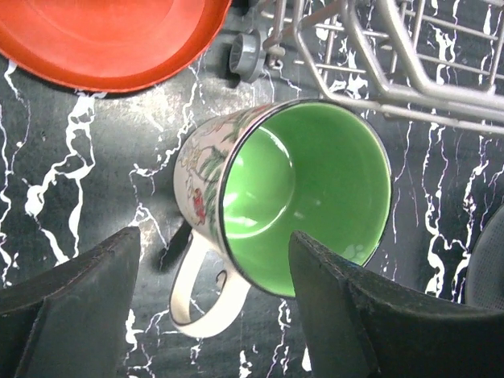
In the approach direction, what's the distance between the fingertips and the green mug located at (282, 168) in inches? Number only.
Answer: 4
If the gripper were to line up with the green mug located at (282, 168), would it shift left or right?
Answer: right
